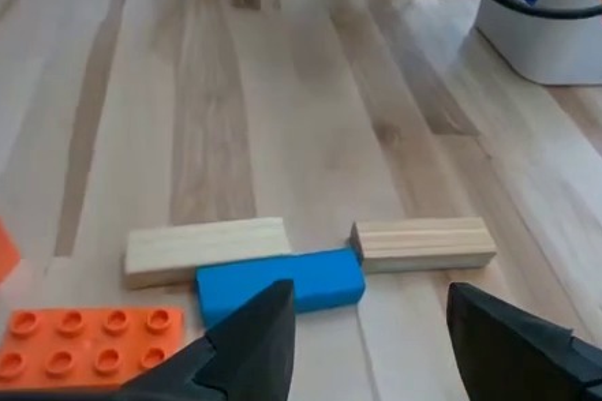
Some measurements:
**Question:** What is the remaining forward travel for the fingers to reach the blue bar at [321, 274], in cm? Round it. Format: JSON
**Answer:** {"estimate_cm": 9}

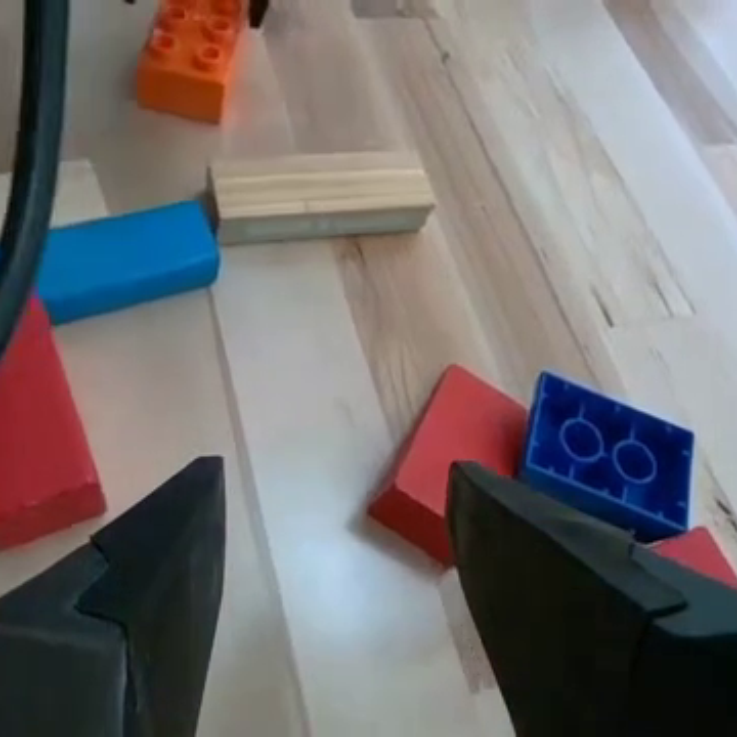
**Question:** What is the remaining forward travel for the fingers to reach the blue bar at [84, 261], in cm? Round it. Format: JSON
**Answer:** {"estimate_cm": 10}

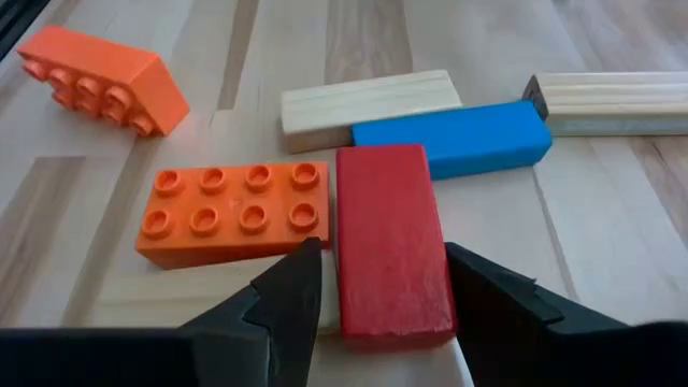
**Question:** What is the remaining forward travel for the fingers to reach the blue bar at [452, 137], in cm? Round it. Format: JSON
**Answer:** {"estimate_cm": 4}

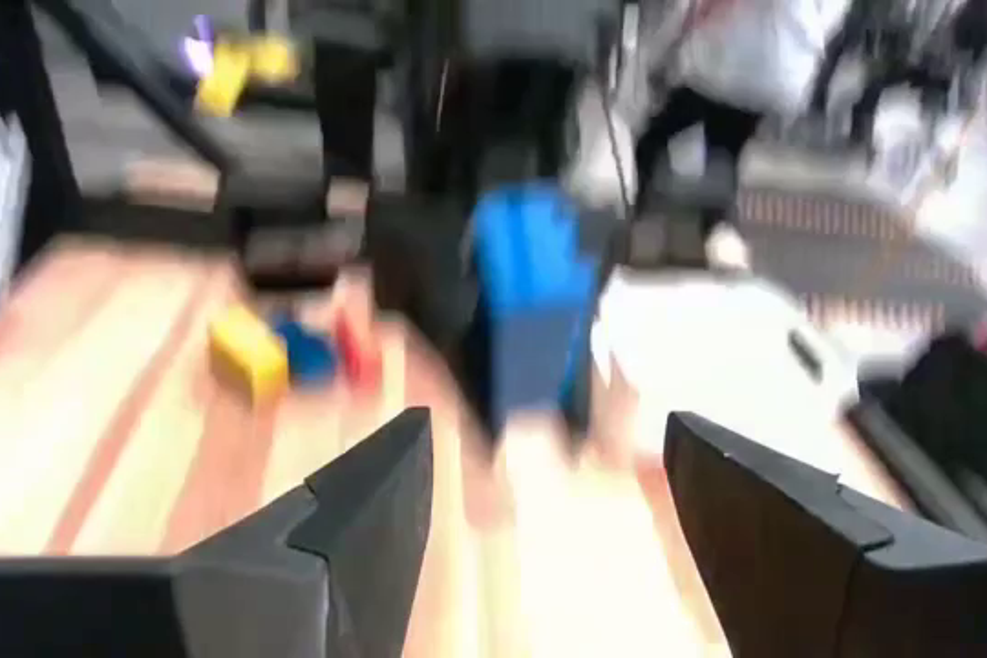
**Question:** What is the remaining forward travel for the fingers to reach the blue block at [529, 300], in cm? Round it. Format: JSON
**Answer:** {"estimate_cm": 3}

